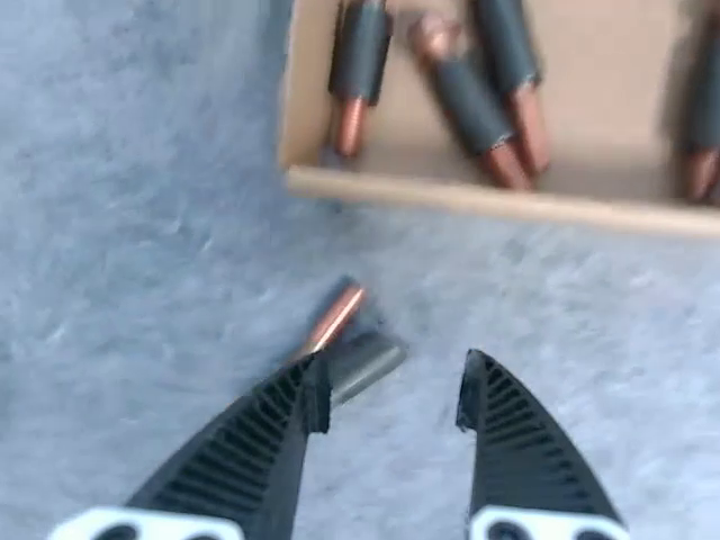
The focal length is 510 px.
Camera distance of the surface at (284,312)?
20.2 cm.

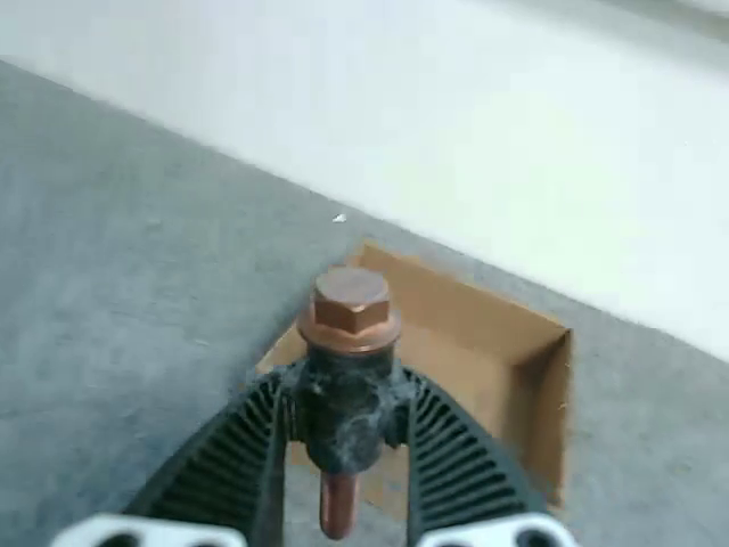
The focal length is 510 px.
Camera distance of the surface at (248,274)?
39.4 cm.

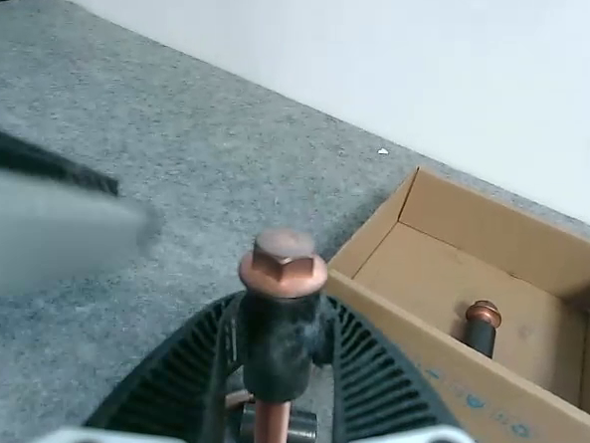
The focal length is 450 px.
Camera distance of the surface at (346,384)?
9.2 cm.

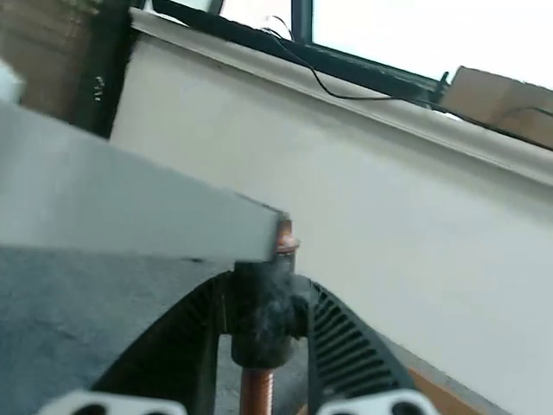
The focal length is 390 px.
Camera distance of the surface at (232,38)?
58.0 cm.

